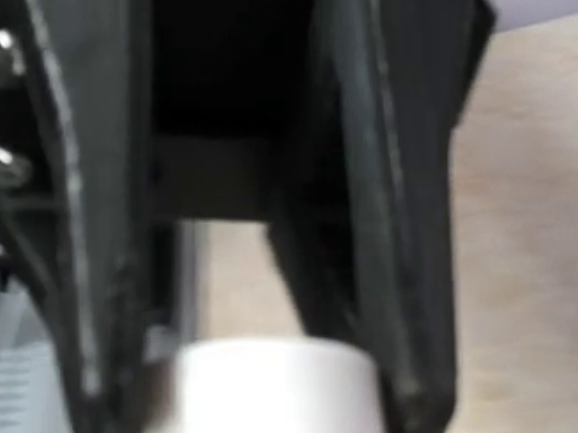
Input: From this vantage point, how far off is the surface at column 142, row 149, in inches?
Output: 3.9
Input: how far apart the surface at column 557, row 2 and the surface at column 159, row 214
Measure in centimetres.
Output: 69.4
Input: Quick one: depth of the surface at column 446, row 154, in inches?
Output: 4.3
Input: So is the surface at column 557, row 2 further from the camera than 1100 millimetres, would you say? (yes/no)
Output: no
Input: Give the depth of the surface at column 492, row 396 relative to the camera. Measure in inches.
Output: 16.5
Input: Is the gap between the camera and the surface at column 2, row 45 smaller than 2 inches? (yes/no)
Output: no
